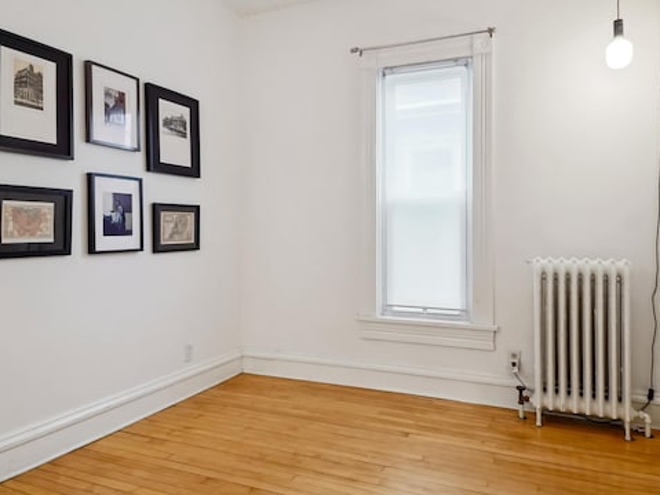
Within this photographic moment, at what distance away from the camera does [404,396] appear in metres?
3.14

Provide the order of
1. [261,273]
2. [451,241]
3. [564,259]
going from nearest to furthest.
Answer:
[564,259]
[451,241]
[261,273]

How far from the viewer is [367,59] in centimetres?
326

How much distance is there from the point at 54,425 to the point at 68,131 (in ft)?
4.98

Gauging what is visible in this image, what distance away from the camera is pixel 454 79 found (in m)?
3.04

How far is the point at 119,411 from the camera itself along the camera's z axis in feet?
9.03

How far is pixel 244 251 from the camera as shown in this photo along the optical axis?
3.78 m

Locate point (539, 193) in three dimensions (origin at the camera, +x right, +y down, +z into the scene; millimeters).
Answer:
(1341, -343, 2773)

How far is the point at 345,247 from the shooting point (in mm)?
3396

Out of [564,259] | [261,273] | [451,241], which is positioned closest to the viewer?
[564,259]

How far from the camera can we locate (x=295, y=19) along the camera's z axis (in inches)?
140

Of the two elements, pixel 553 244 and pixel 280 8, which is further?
pixel 280 8

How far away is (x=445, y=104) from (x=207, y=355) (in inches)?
99.1

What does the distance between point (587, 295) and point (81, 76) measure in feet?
10.0

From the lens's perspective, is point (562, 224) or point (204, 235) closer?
point (562, 224)

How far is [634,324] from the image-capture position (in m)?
2.56

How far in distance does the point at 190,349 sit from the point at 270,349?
652mm

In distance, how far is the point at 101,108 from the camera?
2.65 metres

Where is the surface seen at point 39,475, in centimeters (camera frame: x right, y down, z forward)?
(-138, 108, 226)

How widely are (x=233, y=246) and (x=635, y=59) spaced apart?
3059mm

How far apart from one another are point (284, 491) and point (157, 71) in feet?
8.64

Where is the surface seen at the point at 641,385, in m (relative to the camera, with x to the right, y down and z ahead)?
(1.86, 0.82, 2.54)
